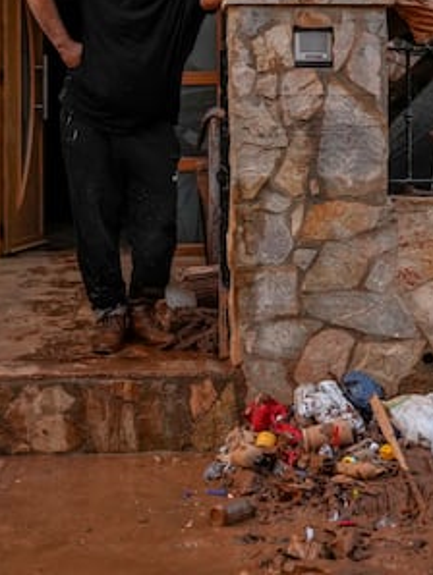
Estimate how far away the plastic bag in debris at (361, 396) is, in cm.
608.6
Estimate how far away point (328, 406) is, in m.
5.949
